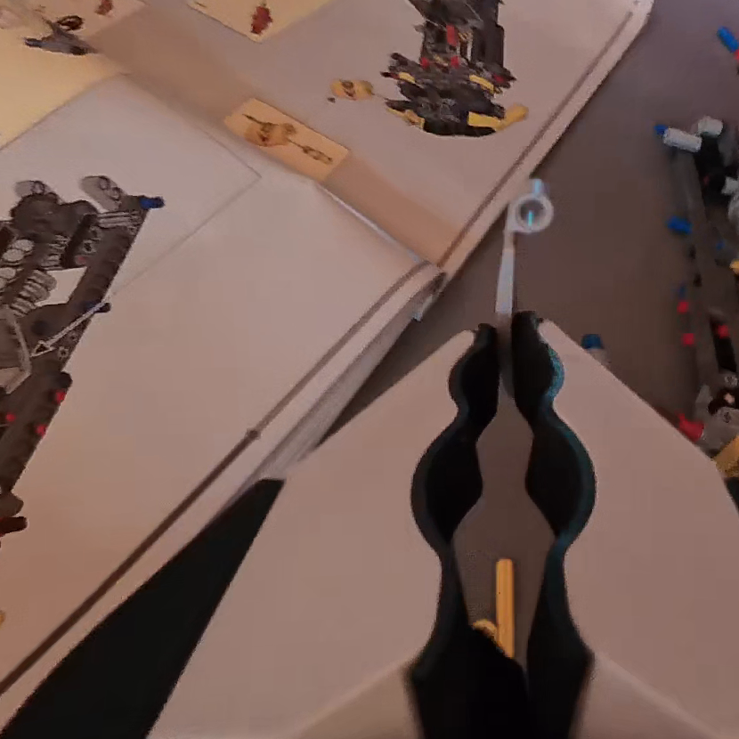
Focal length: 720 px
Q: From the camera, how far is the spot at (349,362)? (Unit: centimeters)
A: 21.5
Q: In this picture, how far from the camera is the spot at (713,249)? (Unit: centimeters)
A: 27.9
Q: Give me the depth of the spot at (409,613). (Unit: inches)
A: 3.0
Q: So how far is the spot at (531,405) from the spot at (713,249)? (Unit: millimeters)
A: 202
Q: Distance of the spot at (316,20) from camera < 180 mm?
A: No.
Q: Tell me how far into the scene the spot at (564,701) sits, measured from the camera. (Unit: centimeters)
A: 7.3
